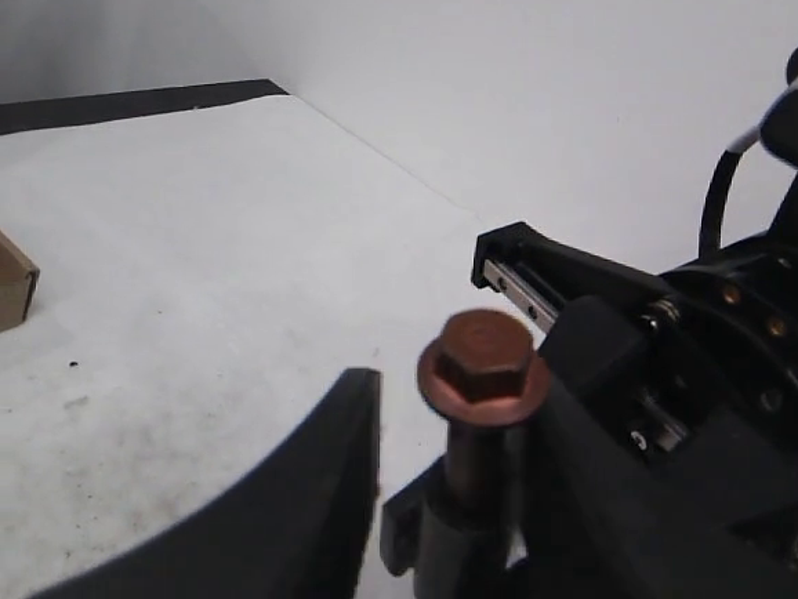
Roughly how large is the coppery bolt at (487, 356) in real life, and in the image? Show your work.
Physical span ≈ 1.3 cm
Edges: (436, 356), (532, 356)
Span in pixels = 532 - 436 = 96 px
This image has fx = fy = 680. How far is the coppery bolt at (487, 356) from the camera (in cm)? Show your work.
Distance = focal length × physical span / span in pixels = 680 × 1.3 / 96 = 9.2 cm
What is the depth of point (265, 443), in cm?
41.4
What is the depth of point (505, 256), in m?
0.211
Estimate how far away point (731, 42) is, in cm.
60.1
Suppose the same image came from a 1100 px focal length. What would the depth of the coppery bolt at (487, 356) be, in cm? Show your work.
Distance = focal length × physical span / span in pixels = 1100 × 1.3 / 96 = 14.9 cm
